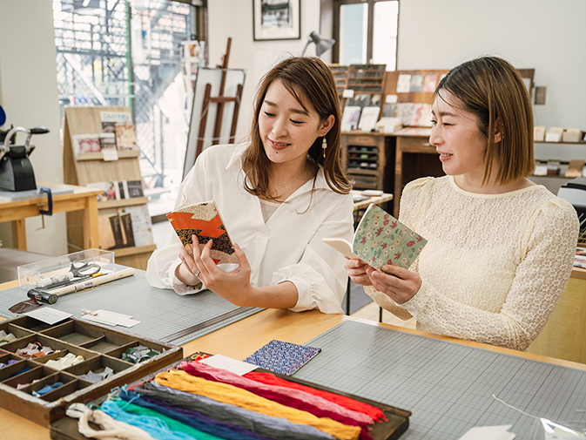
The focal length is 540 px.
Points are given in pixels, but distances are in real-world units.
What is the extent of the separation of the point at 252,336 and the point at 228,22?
19.0 feet

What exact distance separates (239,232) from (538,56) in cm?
433

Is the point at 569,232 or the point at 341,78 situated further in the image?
the point at 341,78

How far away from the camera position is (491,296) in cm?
141

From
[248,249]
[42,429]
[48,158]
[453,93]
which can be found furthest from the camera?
[48,158]

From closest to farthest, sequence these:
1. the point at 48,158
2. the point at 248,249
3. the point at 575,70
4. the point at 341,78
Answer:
the point at 248,249
the point at 48,158
the point at 575,70
the point at 341,78

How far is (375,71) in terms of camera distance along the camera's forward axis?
5.53 m

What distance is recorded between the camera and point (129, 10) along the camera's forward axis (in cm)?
551

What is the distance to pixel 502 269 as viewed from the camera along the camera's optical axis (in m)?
1.40

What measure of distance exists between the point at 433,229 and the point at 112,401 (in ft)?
3.31

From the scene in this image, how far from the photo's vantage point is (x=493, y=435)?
868 millimetres

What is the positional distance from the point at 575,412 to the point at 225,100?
4.17 meters

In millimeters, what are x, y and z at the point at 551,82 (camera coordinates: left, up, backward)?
(-2338, 1244, -4904)

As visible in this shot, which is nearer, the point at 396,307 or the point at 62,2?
the point at 396,307

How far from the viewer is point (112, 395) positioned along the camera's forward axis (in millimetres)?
912

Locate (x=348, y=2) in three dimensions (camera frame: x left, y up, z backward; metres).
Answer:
(-0.61, 2.40, -5.97)

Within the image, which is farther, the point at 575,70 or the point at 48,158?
the point at 575,70

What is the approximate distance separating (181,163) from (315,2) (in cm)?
234

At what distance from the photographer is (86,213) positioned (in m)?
3.41

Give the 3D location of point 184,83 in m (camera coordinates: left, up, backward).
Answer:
(1.20, 1.51, -6.00)

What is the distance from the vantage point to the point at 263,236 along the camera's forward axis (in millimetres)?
1666

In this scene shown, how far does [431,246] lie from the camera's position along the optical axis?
155 centimetres

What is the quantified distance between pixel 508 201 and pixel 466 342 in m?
0.42
